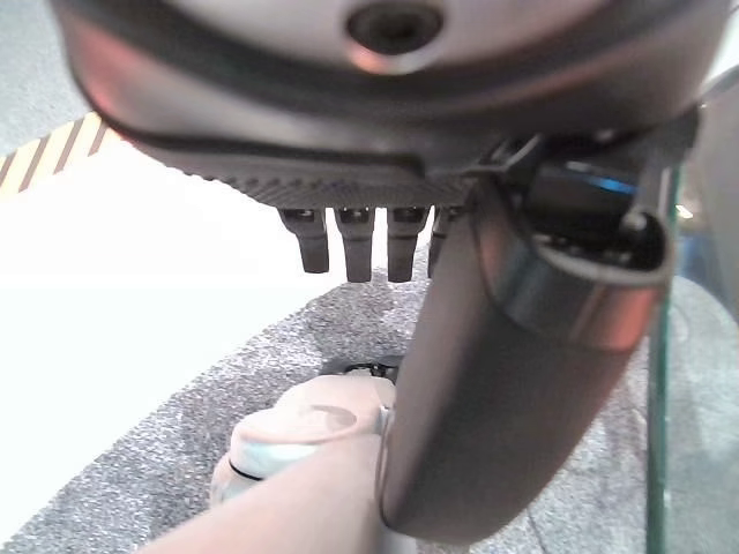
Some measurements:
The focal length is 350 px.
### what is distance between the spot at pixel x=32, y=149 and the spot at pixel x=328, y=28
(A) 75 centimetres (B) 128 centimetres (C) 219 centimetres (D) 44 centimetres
(A) 75 centimetres

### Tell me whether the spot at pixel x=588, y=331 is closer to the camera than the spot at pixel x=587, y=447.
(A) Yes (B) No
(A) Yes

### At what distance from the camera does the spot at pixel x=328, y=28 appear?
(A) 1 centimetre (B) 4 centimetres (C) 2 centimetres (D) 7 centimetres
(B) 4 centimetres

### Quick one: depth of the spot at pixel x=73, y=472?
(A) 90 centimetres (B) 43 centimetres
(B) 43 centimetres

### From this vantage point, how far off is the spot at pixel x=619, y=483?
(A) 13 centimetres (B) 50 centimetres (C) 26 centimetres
(B) 50 centimetres

